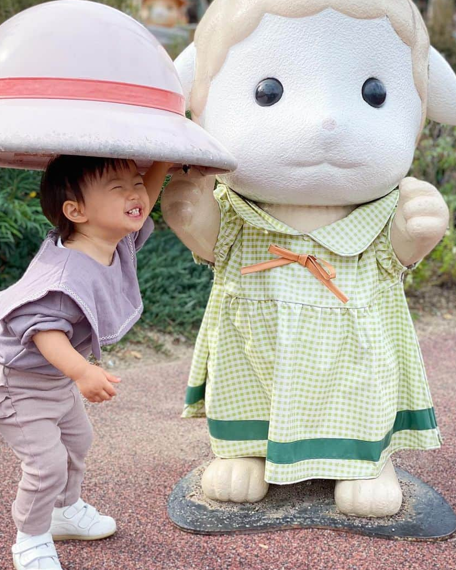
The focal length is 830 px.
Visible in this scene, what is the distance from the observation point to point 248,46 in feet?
8.36

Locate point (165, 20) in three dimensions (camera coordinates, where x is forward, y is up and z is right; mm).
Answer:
(13853, 4393, -1046)

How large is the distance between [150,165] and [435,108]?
42.6 inches

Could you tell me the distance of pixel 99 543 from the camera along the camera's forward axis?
99.5 inches

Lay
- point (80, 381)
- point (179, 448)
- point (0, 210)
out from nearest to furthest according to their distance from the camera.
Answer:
point (80, 381), point (179, 448), point (0, 210)

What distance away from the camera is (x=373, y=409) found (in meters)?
2.63

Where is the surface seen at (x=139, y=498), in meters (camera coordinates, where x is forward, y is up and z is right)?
(2.85, -0.73, -0.30)

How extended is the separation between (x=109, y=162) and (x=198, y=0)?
60.4 feet

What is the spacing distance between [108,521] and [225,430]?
1.57ft

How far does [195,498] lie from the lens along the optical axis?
9.18 feet

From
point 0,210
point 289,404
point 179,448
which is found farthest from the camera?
point 0,210

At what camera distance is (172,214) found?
2607mm

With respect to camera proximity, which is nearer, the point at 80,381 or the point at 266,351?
the point at 80,381

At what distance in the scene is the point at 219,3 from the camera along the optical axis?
8.75 feet

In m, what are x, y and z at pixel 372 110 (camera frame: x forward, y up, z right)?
(2.53, 0.53, 0.44)

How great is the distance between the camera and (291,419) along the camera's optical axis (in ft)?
8.55

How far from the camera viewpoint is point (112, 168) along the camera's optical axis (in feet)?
6.98

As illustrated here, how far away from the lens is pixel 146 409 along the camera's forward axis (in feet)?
12.5

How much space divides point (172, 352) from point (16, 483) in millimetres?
1934

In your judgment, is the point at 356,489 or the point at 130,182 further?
the point at 356,489

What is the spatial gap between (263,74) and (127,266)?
0.73 m

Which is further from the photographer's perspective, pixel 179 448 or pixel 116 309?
pixel 179 448

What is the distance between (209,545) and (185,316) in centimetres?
259
